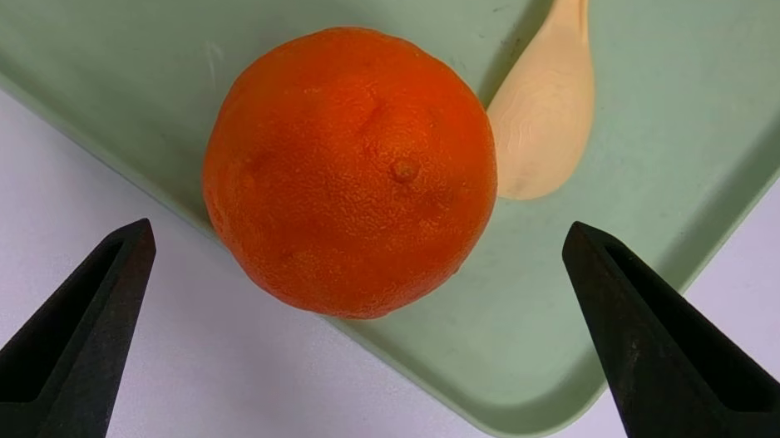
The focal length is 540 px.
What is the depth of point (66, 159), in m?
0.171
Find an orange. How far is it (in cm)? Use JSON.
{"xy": [352, 178], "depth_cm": 10.9}
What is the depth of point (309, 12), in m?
0.172
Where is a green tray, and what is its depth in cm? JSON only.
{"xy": [119, 41], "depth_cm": 16.5}
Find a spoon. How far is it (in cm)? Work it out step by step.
Location: (540, 111)
Opposite edges: (505, 80), (593, 80)
Size in pixels = 593 - 505 = 88 px
Actual size ~ 3.0 cm
Distance = focal length * actual size / size in pixels = 540 * 3.0 / 88 = 18.4 cm
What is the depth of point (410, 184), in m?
0.112
